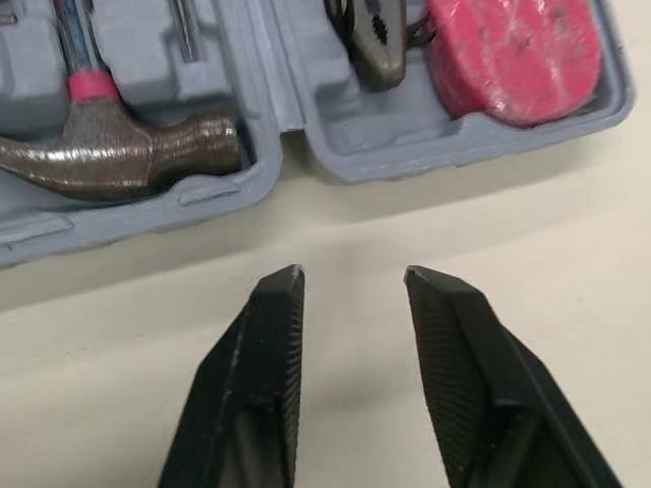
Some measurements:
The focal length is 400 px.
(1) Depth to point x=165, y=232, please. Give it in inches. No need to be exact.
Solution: Approx. 5 in
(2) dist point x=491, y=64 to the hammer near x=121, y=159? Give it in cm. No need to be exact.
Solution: Approx. 11 cm
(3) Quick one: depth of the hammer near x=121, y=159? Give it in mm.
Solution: Approx. 101 mm
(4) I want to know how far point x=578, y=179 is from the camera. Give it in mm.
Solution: Approx. 154 mm
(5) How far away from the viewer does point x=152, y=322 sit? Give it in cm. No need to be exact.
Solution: Approx. 12 cm
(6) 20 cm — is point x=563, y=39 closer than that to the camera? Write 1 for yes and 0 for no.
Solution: 1
